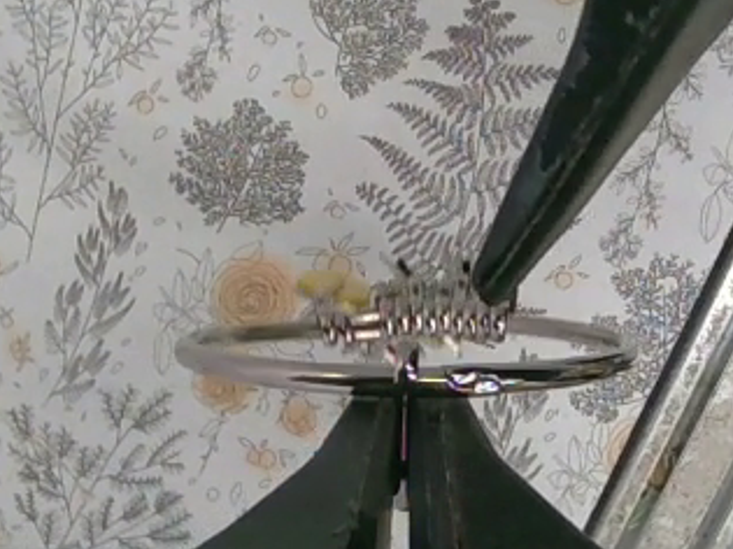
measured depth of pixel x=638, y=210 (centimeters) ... 38.9
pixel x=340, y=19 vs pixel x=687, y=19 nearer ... pixel x=687, y=19
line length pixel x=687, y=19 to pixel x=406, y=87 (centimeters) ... 31.2
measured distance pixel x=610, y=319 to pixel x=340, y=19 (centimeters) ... 17.8
